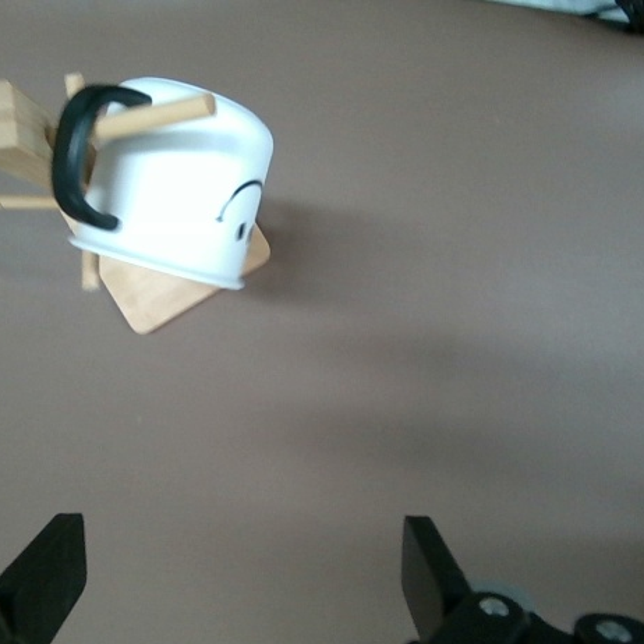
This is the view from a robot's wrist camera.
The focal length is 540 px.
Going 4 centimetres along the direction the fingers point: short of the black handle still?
Yes
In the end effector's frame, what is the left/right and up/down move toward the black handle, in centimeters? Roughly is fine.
7 centimetres left; 15 centimetres up
